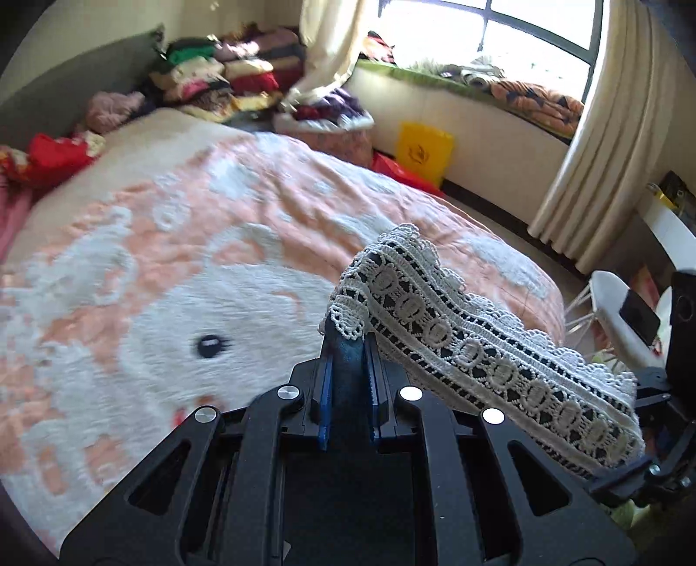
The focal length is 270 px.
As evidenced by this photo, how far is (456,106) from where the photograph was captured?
3.853 feet

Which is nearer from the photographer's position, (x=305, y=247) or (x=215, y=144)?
(x=305, y=247)

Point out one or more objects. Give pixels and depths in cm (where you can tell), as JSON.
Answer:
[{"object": "window seat", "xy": [457, 87]}, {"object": "red garment", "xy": [57, 157]}, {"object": "white lace hem band", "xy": [479, 344]}, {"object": "pink-and-white blanket", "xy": [183, 244], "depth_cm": 28.6}]

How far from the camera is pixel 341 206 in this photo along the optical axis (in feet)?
1.189

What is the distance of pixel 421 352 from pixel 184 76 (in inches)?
65.49

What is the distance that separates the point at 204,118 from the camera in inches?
42.52

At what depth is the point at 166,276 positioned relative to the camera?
0.815 feet

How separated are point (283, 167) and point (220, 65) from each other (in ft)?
4.318

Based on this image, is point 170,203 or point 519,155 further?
point 519,155

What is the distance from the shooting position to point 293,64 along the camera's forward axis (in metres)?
1.264

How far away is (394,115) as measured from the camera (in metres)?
1.400

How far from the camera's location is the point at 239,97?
1183mm

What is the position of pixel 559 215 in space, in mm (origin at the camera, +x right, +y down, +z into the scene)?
(1039, -310, 985)

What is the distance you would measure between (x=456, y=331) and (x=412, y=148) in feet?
4.912

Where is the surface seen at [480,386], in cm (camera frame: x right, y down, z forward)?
(5.8, 4.7, 9.9)

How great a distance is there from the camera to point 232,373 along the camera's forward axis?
0.193 metres

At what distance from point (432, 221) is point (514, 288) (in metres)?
0.153

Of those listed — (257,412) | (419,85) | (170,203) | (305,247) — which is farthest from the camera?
(419,85)
